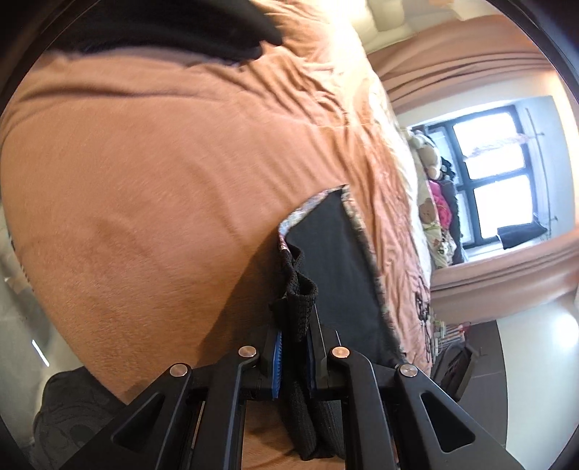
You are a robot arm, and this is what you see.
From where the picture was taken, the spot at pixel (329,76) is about 0.443 meters away.
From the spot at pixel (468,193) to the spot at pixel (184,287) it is 2.828 meters.
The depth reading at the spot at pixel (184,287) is 0.128 meters.
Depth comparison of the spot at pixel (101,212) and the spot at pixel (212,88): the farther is the spot at pixel (212,88).
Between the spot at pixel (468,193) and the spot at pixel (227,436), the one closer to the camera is the spot at pixel (227,436).
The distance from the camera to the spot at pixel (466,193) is 1.913 meters.
